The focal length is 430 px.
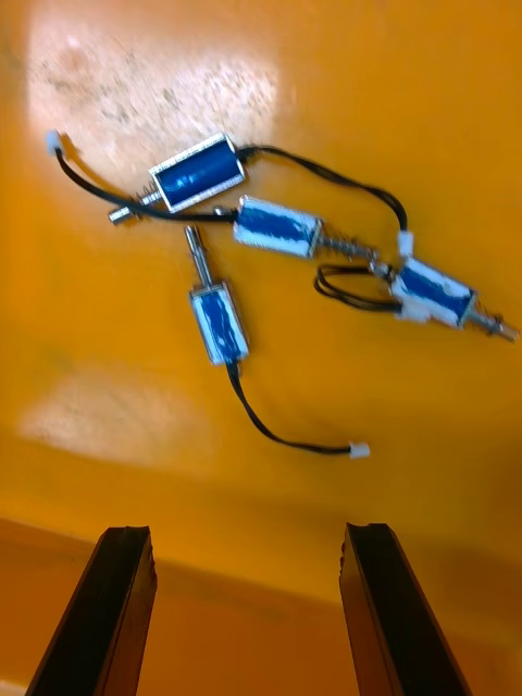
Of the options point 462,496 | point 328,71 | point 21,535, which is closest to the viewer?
point 328,71

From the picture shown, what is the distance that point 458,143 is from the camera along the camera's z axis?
148 mm

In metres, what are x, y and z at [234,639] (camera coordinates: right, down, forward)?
(-0.007, 0.138, 0.192)

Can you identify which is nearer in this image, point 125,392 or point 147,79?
point 147,79

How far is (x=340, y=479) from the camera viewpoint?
0.19m

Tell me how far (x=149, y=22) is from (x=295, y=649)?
26.2cm

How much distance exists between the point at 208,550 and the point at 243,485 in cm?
4.4

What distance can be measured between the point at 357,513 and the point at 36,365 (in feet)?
0.53

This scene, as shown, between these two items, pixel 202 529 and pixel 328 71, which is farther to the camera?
pixel 202 529

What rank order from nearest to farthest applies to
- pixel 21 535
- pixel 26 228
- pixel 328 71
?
pixel 328 71, pixel 26 228, pixel 21 535

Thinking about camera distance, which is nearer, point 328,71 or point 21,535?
point 328,71

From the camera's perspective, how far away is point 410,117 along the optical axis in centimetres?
14.7

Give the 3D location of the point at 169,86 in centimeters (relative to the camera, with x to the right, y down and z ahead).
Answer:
(-2.9, -8.9, 15.0)

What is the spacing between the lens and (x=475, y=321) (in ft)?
0.52

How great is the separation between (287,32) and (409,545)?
220 millimetres

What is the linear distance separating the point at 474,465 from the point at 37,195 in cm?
21.4

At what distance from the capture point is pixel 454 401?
17.8cm

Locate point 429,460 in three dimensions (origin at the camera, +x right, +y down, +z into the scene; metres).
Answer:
(0.078, 0.054, 0.187)

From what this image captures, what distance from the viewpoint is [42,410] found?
0.20 meters

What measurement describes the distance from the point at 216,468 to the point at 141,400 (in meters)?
0.05

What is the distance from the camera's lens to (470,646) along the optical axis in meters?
0.21

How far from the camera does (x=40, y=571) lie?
7.89 inches

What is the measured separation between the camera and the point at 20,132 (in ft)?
0.52
